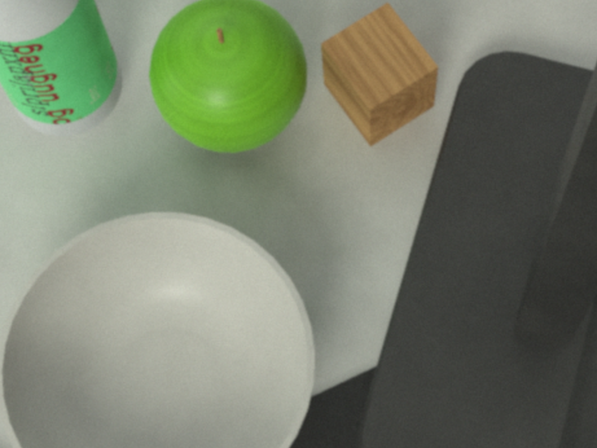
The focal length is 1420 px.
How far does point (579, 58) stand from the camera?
69.0cm

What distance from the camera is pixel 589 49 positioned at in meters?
0.692

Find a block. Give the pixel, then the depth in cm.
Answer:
(378, 74), 64.4 cm

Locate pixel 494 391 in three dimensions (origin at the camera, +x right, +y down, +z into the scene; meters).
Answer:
(0.086, 0.074, 0.627)

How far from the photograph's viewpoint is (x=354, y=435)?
63.3cm

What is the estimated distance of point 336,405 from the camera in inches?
25.13

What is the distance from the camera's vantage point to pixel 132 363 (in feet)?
2.116

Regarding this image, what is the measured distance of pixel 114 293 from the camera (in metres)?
0.646

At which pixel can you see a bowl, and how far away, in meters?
[154, 368], 0.644 meters

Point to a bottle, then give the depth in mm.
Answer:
(27,4), 573 mm

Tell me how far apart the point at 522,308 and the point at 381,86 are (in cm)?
12.2

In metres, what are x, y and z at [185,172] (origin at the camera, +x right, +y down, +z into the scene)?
(-0.054, -0.024, 0.680)

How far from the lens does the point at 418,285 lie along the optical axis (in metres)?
0.644

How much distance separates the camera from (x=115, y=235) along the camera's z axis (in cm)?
62.8

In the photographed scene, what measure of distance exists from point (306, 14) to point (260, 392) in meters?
0.194
